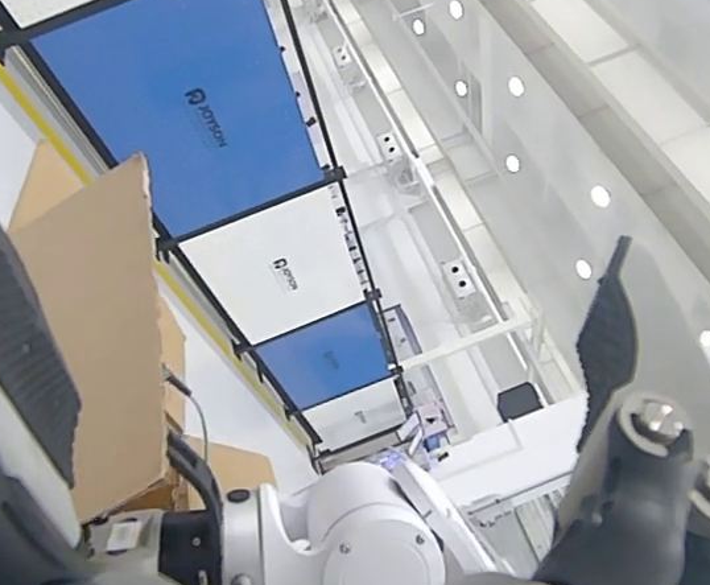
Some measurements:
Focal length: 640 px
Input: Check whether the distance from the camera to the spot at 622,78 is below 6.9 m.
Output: No
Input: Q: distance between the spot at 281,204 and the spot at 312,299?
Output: Close to 1.12 m.
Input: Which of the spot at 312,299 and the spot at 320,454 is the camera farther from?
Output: The spot at 320,454 lies farther out.
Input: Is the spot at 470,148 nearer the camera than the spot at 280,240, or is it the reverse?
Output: The spot at 280,240.
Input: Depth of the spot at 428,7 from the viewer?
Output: Roughly 11.21 m.
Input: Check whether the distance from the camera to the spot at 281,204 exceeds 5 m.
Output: No
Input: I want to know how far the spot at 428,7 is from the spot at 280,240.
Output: Just about 8.99 m.
